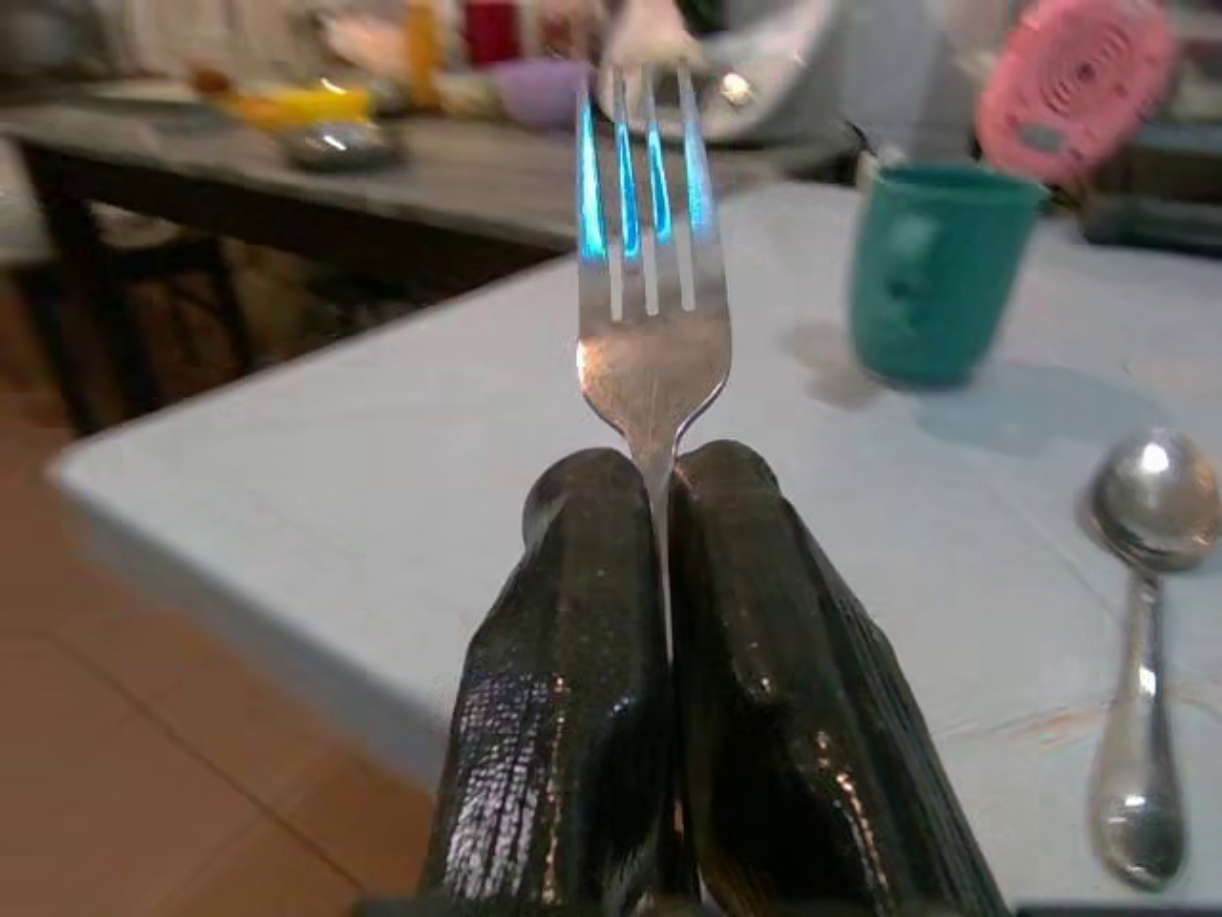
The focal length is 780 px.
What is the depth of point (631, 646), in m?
0.062
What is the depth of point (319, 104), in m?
0.934
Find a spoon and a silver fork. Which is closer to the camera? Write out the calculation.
Spoon: at (1156, 507), depth ≈ 26.4 cm
Silver fork: at (652, 371), depth ≈ 11.5 cm
Depths: 11.5 < 26.4
Closer: silver fork
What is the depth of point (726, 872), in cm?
6.7
